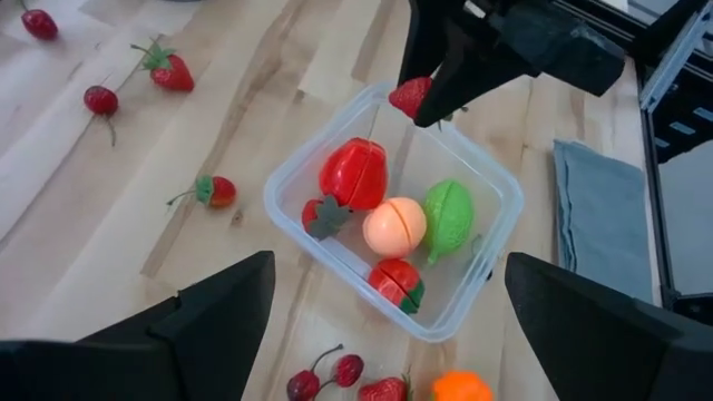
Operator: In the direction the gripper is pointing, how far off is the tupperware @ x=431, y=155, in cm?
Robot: 28.5 cm
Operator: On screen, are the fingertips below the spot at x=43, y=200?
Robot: Yes
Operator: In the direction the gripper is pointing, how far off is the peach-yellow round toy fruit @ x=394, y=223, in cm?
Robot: 16.3 cm
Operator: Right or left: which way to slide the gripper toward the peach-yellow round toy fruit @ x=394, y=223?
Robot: Right
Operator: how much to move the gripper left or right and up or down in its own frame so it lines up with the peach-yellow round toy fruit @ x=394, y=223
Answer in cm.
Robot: Right by 1.7 cm; down by 5.5 cm
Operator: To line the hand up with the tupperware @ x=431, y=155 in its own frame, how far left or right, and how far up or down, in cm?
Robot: Right by 6.6 cm; down by 2.8 cm
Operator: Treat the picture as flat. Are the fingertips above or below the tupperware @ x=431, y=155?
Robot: Below
